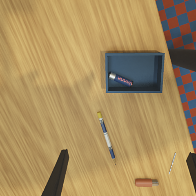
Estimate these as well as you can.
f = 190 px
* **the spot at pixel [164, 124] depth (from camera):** 41 cm.
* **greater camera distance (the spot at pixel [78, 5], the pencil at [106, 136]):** The pencil at [106, 136].
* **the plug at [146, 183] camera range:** 44 cm.
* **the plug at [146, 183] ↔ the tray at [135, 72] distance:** 26 cm.
